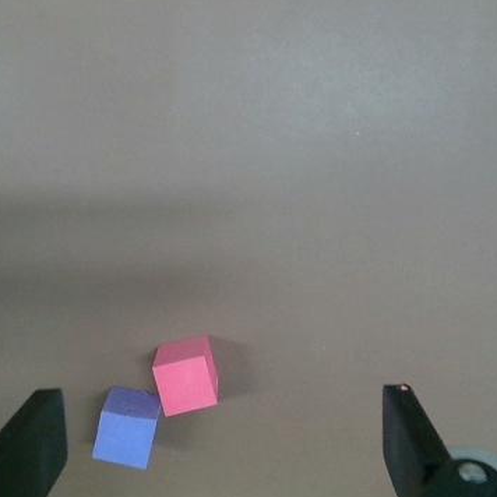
### If only the left half of the picture were kept, would the blue block @ <129, 416> be cropped out?
no

### Would the blue block @ <129, 416> mostly fit inside a crop of the image's left half?
yes

